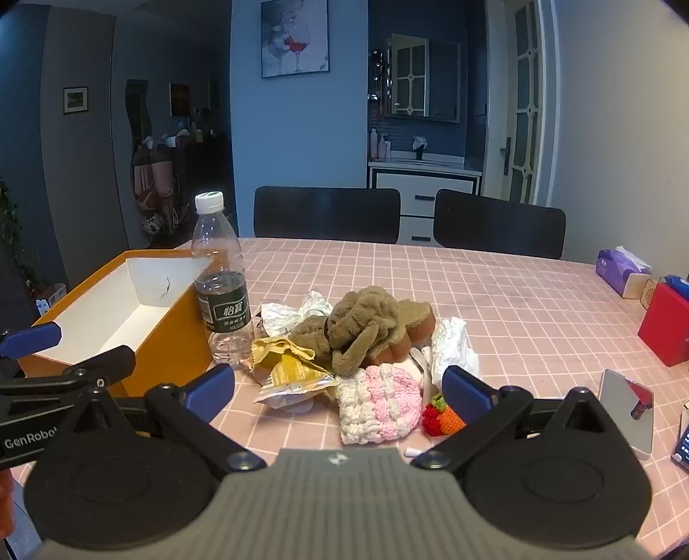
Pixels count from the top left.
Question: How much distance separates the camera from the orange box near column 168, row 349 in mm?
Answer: 312 mm

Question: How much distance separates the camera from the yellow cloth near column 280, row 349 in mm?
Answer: 363 mm

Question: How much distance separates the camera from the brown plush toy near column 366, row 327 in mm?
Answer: 358 mm

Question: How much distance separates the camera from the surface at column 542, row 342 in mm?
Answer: 456 mm

